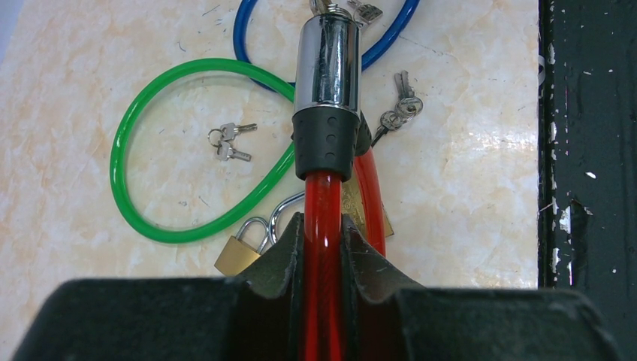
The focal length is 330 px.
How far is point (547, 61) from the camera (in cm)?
25.1
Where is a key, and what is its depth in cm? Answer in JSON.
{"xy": [230, 129], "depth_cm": 32.6}
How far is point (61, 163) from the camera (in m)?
0.396
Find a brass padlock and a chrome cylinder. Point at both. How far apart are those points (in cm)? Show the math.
Brass padlock: at (237, 256), depth ~ 28.1 cm
Chrome cylinder: at (328, 65), depth ~ 11.2 cm
Gap across the image ~ 13.0 cm
Depth gap = 28.1 - 11.2 = 16.9 cm
Distance = sqrt(gap across the image**2 + depth gap**2) = sqrt(13.0**2 + 16.9**2) = 21.3 cm
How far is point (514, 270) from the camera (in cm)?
22.8
